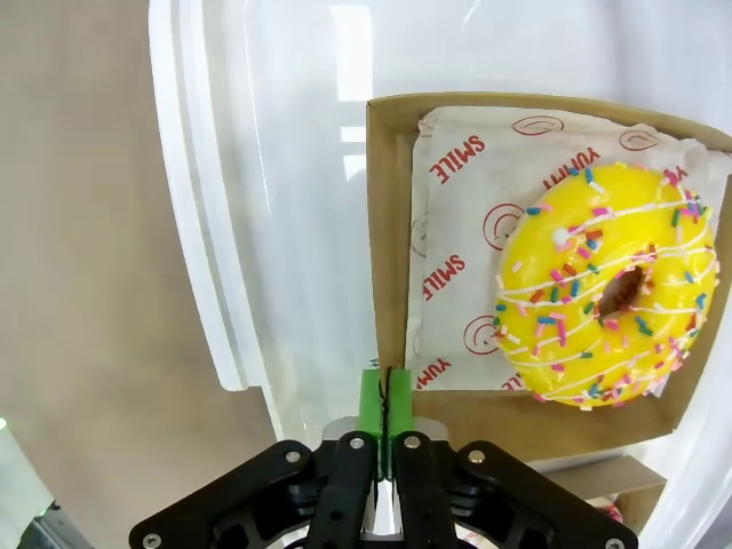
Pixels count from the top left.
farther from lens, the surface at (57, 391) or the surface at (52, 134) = surface at (57, 391)
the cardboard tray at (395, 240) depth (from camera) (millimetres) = 141
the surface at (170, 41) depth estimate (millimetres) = 104
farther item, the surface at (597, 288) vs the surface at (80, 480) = surface at (80, 480)
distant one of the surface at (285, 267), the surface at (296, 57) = surface at (285, 267)
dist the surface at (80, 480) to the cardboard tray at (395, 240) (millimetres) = 297
